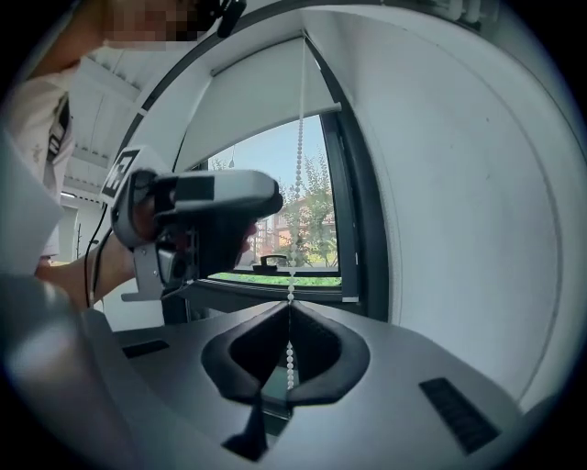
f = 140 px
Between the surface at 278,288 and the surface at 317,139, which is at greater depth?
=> the surface at 317,139
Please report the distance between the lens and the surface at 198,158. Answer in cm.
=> about 47.9 centimeters
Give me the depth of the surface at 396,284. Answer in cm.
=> about 18.1 centimeters
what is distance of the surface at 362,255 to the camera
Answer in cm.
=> about 25.1 centimeters
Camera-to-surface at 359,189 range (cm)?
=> about 25.5 centimeters
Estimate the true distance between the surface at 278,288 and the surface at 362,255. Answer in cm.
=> about 20.5 centimeters
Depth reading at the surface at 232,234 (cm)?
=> about 13.8 centimeters
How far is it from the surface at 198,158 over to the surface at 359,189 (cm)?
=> about 62.0 centimeters
